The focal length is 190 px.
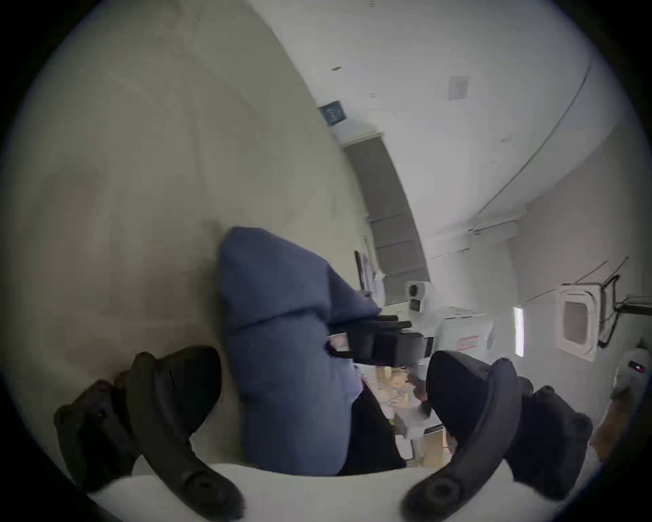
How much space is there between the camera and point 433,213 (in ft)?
10.11

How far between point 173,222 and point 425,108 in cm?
159.1

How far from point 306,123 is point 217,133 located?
36.8 centimetres

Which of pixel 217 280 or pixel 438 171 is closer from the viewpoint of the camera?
pixel 217 280

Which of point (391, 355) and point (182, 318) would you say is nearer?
point (182, 318)

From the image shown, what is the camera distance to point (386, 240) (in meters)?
1.05

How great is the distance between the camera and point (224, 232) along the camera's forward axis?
0.11m

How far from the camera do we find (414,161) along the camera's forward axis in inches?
62.98

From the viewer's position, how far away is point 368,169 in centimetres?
113.4

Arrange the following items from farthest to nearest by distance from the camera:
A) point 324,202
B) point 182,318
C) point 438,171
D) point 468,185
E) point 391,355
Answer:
1. point 468,185
2. point 438,171
3. point 324,202
4. point 391,355
5. point 182,318

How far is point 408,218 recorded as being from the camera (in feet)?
3.38

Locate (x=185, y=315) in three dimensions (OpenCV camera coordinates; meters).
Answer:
(-0.068, 0.025, 0.074)

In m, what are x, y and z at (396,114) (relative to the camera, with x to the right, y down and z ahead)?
(0.486, -1.031, 1.030)

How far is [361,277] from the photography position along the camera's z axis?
0.65 metres

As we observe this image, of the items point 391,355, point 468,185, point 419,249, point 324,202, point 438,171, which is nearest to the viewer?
point 391,355

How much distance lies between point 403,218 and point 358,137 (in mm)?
712

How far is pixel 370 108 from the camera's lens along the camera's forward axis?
0.98 meters

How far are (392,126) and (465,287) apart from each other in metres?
3.91

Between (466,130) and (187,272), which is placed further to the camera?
(466,130)

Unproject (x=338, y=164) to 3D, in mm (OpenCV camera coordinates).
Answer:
(47, -384, 701)

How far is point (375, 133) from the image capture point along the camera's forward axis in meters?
1.18

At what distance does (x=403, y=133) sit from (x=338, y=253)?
1424 millimetres

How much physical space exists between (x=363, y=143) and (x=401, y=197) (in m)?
0.51
